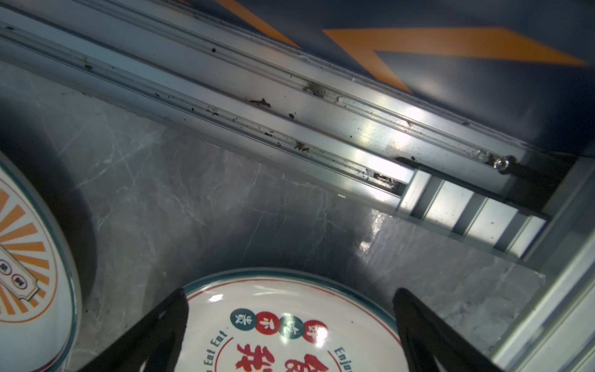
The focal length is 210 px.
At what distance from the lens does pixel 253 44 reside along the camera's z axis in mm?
119

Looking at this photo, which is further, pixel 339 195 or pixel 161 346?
pixel 339 195

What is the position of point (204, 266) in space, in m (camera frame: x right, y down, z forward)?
(-0.061, 0.055, 0.147)

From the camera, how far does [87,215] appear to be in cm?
14.5

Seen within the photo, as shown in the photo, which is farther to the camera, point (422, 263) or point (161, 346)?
point (422, 263)

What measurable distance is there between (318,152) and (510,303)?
15.0 cm

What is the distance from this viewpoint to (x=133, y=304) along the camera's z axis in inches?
6.34

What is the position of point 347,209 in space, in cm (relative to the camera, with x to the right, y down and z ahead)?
(3.5, 1.6, 12.9)

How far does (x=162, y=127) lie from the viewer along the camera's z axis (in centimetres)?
12.8

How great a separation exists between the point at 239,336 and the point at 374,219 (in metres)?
0.122

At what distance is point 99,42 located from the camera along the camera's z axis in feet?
0.412

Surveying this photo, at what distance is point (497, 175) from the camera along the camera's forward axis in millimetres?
120

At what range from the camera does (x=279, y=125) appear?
0.125 metres

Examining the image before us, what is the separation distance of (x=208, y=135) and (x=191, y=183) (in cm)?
3.1

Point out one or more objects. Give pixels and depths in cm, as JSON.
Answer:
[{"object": "red-lettered plate", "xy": [290, 335], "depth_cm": 14.3}, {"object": "aluminium rail", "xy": [290, 106], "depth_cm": 12.4}]

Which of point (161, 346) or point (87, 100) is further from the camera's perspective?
point (87, 100)

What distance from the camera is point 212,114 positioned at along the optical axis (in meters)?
0.128

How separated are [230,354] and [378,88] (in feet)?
0.643
